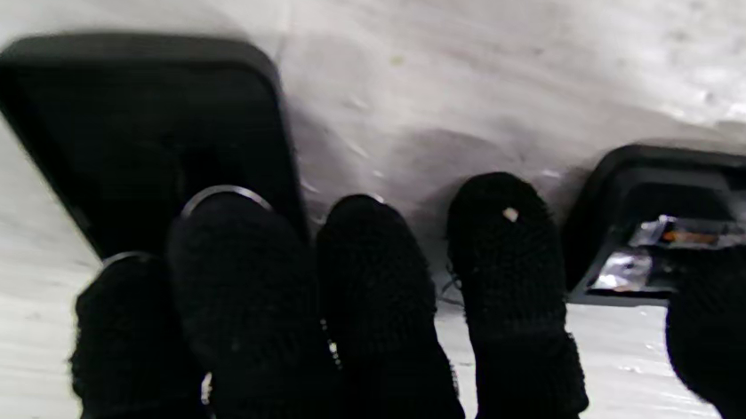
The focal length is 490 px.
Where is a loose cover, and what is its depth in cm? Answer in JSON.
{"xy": [143, 122], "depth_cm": 6.3}
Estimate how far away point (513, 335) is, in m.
0.073
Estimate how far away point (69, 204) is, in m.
0.073
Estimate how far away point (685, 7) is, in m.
0.066
